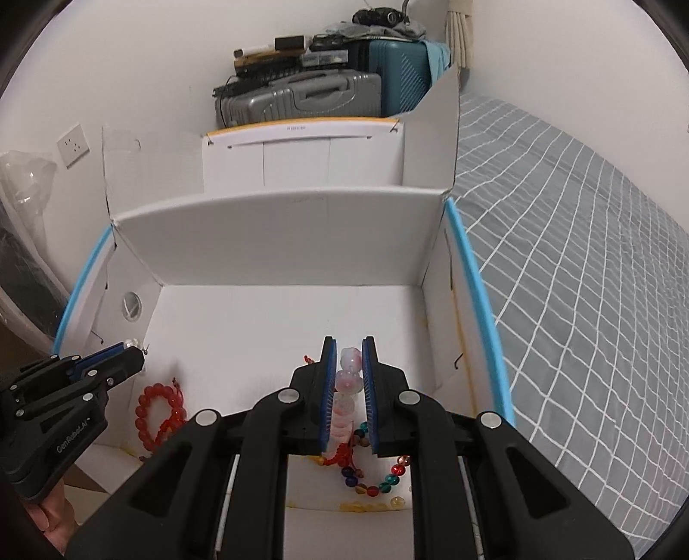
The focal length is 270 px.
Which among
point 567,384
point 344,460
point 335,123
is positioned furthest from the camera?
point 335,123

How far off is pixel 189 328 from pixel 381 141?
0.378m

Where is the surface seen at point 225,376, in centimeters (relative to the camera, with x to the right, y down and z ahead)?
(-12.2, 9.1, 22.5)

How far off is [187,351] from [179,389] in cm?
4.4

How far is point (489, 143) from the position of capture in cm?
60.1

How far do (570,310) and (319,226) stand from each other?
0.340 meters

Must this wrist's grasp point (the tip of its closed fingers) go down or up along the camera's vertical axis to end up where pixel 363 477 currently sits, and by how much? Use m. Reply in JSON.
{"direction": "down", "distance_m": 0.120}

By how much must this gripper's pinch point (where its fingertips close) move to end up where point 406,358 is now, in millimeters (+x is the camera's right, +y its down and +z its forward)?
(50, 34, 105)

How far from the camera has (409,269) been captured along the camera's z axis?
260 millimetres

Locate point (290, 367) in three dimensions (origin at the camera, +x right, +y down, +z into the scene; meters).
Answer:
(-0.056, 0.078, 0.232)

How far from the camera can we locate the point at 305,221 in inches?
8.41

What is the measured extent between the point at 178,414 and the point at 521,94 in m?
1.311

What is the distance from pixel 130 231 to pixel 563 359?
1.646 feet

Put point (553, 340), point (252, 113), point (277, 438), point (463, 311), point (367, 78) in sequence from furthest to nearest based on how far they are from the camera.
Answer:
1. point (367, 78)
2. point (252, 113)
3. point (553, 340)
4. point (463, 311)
5. point (277, 438)

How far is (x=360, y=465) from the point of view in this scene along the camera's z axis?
0.177m

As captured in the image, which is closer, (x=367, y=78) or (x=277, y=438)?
(x=277, y=438)

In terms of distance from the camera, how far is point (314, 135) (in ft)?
1.221

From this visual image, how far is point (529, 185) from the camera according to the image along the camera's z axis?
478mm

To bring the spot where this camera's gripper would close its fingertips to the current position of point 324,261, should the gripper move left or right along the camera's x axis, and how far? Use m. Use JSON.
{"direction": "left", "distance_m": 0.026}

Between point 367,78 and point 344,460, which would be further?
point 367,78

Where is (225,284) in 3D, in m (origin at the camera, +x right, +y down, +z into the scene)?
(-0.146, 0.003, 0.286)

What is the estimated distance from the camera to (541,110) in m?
0.669

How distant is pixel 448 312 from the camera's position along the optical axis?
18.9 centimetres

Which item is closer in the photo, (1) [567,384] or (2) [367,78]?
(1) [567,384]

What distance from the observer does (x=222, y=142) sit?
0.370 m

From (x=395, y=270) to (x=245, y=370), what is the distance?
17.7 cm

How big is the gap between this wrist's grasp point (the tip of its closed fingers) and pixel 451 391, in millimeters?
94
